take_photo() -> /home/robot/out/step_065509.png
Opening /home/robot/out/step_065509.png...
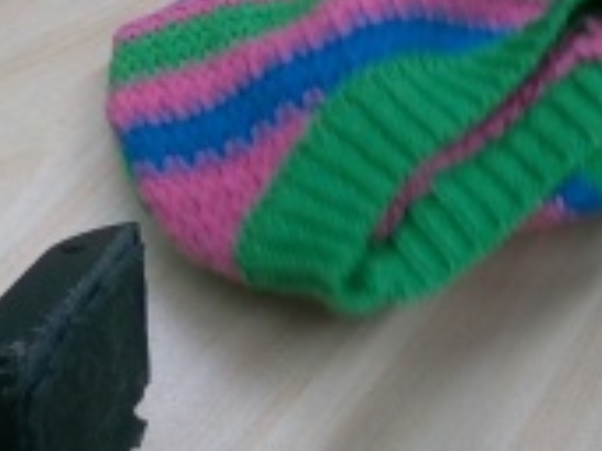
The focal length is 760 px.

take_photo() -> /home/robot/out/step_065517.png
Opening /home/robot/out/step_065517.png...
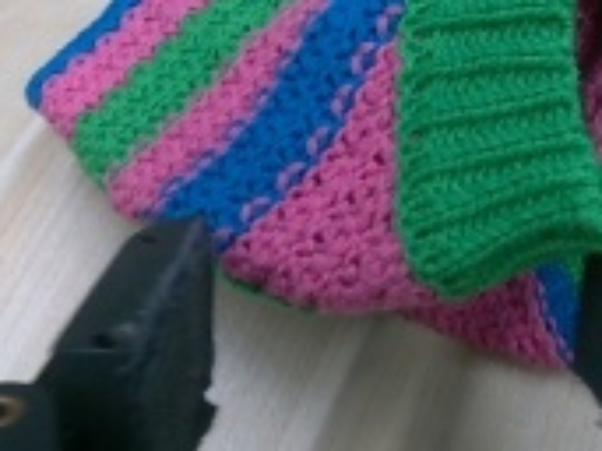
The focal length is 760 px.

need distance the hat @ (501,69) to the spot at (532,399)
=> 7.2 centimetres
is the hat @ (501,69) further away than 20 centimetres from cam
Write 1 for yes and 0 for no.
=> 0
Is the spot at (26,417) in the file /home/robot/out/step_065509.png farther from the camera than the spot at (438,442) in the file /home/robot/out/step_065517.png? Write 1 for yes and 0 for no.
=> 0
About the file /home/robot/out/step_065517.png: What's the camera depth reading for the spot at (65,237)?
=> 15.8 centimetres
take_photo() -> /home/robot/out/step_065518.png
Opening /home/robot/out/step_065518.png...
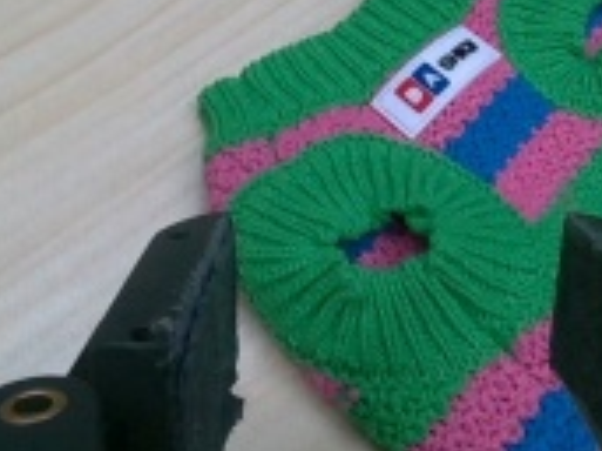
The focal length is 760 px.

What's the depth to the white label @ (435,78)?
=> 18.8 centimetres
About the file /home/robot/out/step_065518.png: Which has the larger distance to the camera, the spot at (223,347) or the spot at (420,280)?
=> the spot at (420,280)
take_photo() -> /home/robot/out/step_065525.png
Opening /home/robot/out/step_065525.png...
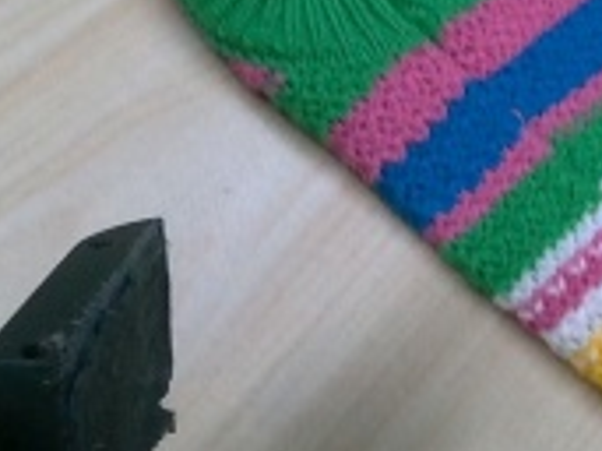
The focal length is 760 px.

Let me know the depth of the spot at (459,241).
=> 14.3 centimetres
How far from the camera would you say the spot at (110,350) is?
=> 7.9 centimetres
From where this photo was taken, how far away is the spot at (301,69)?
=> 15.5 centimetres
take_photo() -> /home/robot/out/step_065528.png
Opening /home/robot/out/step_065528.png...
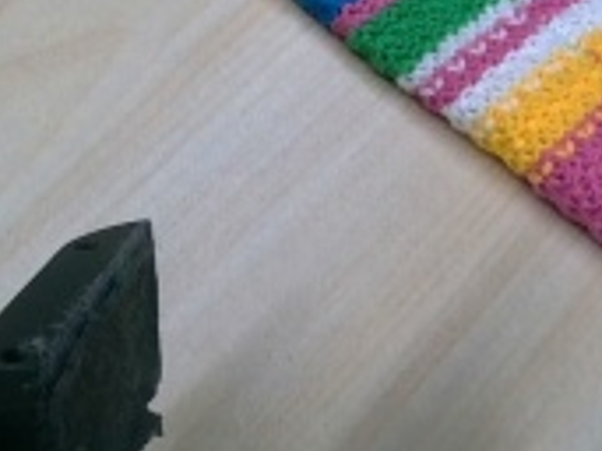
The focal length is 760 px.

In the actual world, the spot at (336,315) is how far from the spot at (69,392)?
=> 6.7 centimetres
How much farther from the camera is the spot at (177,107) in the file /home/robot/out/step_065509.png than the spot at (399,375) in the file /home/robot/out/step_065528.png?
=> 4.6 centimetres
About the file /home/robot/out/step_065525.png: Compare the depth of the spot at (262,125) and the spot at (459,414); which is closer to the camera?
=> the spot at (459,414)
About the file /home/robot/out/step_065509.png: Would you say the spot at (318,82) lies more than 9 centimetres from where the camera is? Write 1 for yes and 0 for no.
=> 1
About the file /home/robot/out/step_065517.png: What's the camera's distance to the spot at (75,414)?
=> 7.1 centimetres
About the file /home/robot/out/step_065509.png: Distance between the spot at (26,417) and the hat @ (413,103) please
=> 10.4 centimetres
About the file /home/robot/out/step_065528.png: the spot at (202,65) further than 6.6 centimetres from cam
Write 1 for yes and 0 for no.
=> 1
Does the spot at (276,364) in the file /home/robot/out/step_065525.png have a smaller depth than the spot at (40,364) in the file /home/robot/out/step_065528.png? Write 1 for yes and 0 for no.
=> 0
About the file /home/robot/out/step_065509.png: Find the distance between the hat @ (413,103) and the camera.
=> 15.1 centimetres
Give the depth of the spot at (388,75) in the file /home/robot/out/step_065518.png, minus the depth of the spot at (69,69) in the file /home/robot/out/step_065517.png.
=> 5.2 centimetres
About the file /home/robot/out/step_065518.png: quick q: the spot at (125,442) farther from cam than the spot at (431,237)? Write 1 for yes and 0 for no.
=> 0
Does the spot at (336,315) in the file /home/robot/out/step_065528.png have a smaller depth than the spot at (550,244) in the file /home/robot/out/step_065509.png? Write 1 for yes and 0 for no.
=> 1
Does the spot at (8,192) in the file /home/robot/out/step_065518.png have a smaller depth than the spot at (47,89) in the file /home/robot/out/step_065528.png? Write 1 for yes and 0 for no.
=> 0
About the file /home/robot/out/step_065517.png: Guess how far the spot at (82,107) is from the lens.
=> 13.0 centimetres
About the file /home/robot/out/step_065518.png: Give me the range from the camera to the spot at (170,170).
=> 18.0 centimetres
